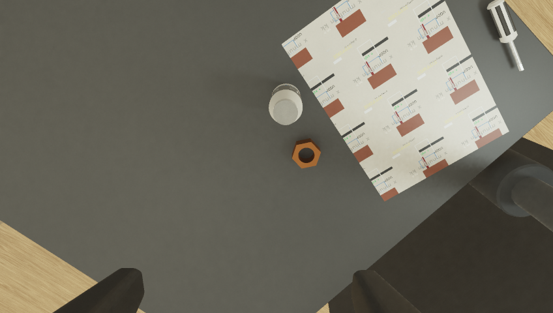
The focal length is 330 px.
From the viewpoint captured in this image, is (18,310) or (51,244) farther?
(18,310)

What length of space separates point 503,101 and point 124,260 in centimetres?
67.2

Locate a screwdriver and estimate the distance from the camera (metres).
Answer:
(504, 27), 0.435 metres

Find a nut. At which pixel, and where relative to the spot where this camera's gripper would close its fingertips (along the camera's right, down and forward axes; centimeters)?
[308, 160], offset (6.0, -3.8, 39.8)

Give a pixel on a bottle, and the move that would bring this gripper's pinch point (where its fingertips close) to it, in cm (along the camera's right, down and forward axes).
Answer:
(285,104), offset (2.1, -10.6, 27.9)

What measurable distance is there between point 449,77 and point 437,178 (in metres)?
0.157

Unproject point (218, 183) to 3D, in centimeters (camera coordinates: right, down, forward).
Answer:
(-9.5, 4.4, 54.6)

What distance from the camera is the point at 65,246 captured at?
1.960ft

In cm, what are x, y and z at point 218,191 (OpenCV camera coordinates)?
(-9.6, 5.8, 55.1)

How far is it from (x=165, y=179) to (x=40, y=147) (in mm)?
205

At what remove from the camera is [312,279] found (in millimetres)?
603

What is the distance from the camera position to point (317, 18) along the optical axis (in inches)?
18.03

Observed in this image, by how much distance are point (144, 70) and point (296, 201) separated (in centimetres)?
30.9

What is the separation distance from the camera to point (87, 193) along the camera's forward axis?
0.560 metres

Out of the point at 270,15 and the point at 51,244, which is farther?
the point at 51,244

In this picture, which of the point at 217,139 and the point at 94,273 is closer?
the point at 217,139

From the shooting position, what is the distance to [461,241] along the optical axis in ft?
2.884

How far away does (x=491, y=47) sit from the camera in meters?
0.463

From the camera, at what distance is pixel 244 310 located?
2.072ft

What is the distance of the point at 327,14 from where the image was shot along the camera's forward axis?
1.496 feet
